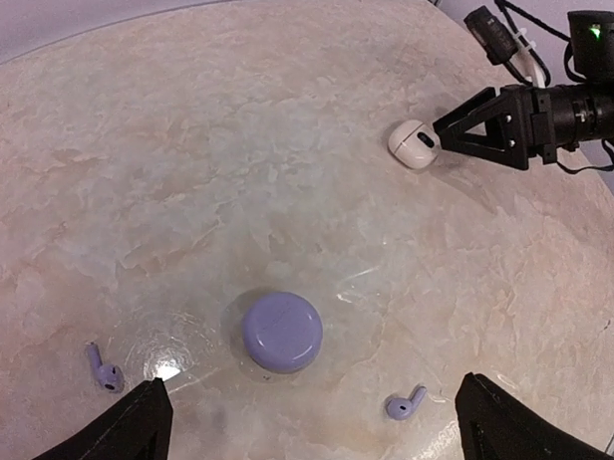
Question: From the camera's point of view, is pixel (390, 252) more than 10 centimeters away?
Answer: Yes.

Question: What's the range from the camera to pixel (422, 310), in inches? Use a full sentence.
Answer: Pixel (422, 310) appears at a camera distance of 9.9 inches.

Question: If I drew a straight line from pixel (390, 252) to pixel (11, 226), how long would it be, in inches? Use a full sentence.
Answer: The segment joining pixel (390, 252) and pixel (11, 226) has a length of 11.8 inches.

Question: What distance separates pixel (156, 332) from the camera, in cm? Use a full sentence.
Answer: Measured from the camera, pixel (156, 332) is 20.2 centimeters away.

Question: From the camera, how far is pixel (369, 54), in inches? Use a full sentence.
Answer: The distance from the camera to pixel (369, 54) is 15.9 inches.

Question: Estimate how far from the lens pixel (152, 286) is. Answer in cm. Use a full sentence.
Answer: From the viewpoint of this photo, pixel (152, 286) is 21.4 centimeters away.

